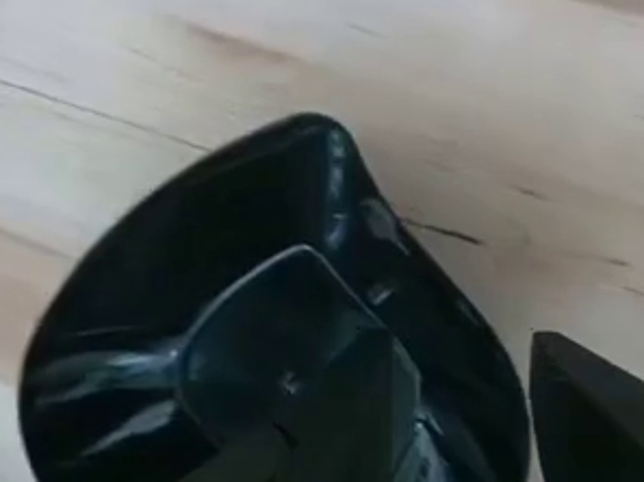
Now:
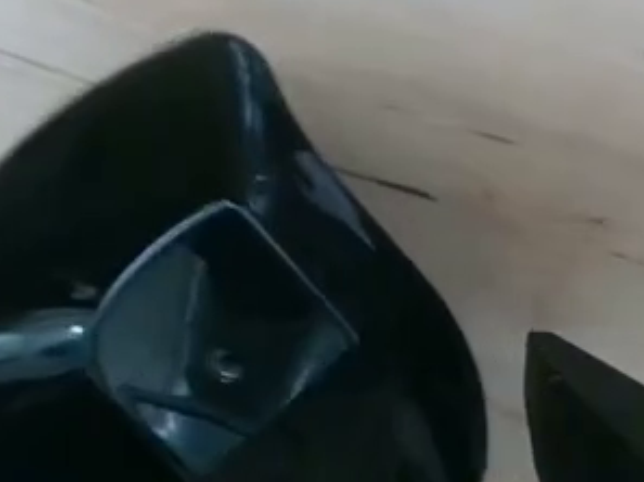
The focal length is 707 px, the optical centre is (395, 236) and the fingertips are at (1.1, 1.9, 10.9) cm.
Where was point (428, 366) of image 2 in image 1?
[477, 385]
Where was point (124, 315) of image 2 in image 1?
[210, 341]
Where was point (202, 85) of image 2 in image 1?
[290, 153]
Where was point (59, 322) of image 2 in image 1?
[160, 347]
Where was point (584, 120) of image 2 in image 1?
[606, 178]
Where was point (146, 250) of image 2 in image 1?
[231, 286]
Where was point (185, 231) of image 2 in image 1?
[266, 269]
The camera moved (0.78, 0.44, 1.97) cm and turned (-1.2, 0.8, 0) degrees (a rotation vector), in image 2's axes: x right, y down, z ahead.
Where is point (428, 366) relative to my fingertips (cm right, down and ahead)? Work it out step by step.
In image 1: (477, 385)
Lens distortion: small
With the camera's turn undone = (477, 385) rotated by (1.2, -0.8, 0) degrees = (467, 369)
Parallax in x = 467 - 428 = 39 px
Pixels from centre = 467 - 395 = 72 px
Depth = (focal length · move right - pixels from centre · move ahead) / parallax = (707 · 0.78 - 72 · 1.97) / 39 = (551.46 - 141.84) / 39 = 409.62 / 39 = 10.5 cm
Right of the camera = (x - centre x) · depth / focal length = (428 - 395) · 10.5 / 707 = 0.5 cm
Down from the camera = (y - centre y) · depth / focal length = (366 - 236) · 10.5 / 707 = 1.9 cm
From the fingertips = (right, down, depth) - fingertips = (0.5, 1.9, 10.5) - (1.1, 1.9, 10.9) = (-0.6, 0.0, -0.4) cm
Is that point where the fingertips would close? yes
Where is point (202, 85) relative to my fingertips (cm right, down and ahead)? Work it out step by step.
In image 1: (290, 153)
Lens distortion: small
With the camera's turn undone = (290, 153) rotated by (1.2, -0.8, 0) degrees = (280, 138)
Parallax in x = 280 - 202 = 78 px
Pixels from centre = 280 - 395 = -115 px
Depth = (focal length · move right - pixels from centre · move ahead) / parallax = (707 · 0.78 - (-115) · 1.97) / 78 = (551.46 - (-226.55)) / 78 = 778.01 / 78 = 10.0 cm
Right of the camera = (x - centre x) · depth / focal length = (202 - 395) · 10.0 / 707 = -2.7 cm
Down from the camera = (y - centre y) · depth / focal length = (85 - 236) · 10.0 / 707 = -2.1 cm
From the fingertips = (right, down, depth) - fingertips = (-2.7, -2.1, 10.0) - (1.1, 1.9, 10.9) = (-3.8, -4.0, -0.9) cm
Is that point where the fingertips would close? no
